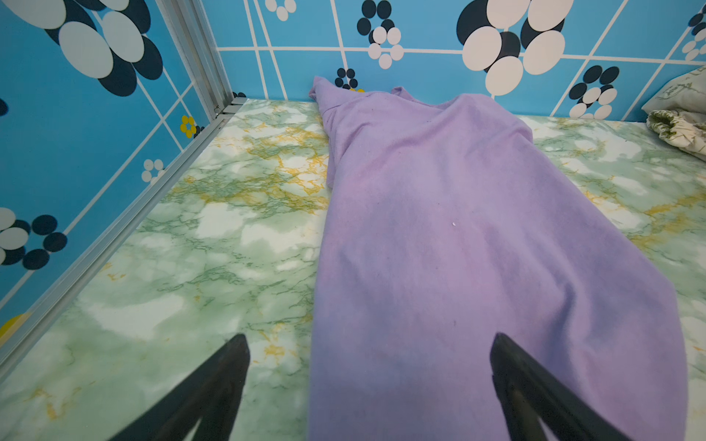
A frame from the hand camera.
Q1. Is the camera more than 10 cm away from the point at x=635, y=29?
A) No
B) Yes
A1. B

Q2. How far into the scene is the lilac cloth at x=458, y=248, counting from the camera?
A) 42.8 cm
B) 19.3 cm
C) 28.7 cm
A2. B

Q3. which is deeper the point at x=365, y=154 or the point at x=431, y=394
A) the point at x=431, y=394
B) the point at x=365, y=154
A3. B

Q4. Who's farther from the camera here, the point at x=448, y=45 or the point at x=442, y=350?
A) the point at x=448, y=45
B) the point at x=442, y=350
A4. A

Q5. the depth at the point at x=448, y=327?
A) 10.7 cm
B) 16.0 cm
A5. B

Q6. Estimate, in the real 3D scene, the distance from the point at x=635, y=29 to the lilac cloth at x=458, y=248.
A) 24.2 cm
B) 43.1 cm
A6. B

